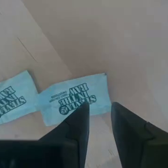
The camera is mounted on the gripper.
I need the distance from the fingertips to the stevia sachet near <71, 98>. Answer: 29 mm
